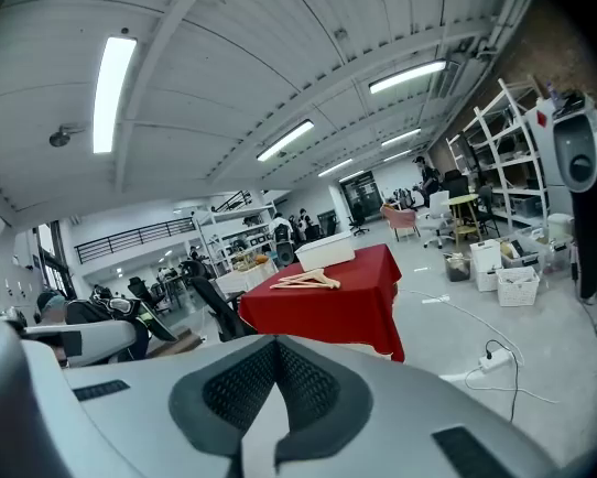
depth reading for the spot at pixel column 327, row 116: 2.94 meters.
nearer the camera, the spot at pixel column 268, row 133 or the spot at pixel column 263, row 215: The spot at pixel column 268, row 133.
viewer distance to the spot at pixel column 325, row 123: 3.21 meters.
the spot at pixel column 171, row 113 observed depth: 1.42 meters.
line length the spot at pixel column 325, row 123 to the spot at pixel column 327, row 116: 0.27 meters.
camera range to the spot at pixel column 145, row 297: 2.83 meters.
